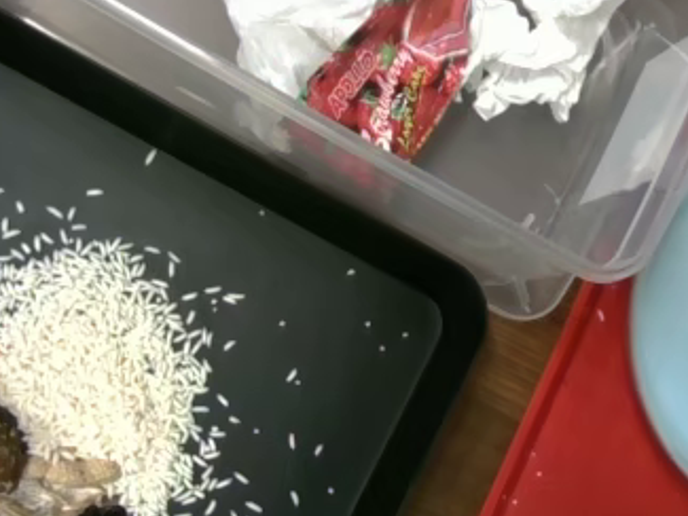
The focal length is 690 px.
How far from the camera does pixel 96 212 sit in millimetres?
310

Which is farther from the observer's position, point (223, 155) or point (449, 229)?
point (223, 155)

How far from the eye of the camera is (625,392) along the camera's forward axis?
0.315 meters

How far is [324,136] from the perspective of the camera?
8.75 inches

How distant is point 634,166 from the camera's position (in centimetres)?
26.3

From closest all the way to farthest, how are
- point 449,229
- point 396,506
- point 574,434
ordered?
point 449,229 → point 396,506 → point 574,434

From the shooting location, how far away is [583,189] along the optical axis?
0.314m

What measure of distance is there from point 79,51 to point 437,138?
147mm

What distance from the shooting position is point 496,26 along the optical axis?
1.021 feet

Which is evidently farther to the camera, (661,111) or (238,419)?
(238,419)

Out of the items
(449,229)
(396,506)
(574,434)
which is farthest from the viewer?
(574,434)

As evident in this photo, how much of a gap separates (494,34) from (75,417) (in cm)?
24.0

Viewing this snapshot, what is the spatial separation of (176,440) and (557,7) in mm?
252

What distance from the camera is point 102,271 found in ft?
1.003

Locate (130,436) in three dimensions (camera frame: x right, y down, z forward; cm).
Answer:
(-8.5, 7.3, 29.4)

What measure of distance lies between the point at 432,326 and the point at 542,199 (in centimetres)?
8.1

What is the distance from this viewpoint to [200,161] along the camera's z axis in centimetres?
31.1

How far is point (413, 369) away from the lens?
0.310 metres

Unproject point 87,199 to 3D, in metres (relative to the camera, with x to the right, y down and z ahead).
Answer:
(-0.103, -0.023, 0.310)

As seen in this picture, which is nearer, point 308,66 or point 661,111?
point 661,111

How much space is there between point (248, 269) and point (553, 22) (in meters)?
0.176

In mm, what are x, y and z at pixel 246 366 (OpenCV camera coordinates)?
(-40, 47, 304)

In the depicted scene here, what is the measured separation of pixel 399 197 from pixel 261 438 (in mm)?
124
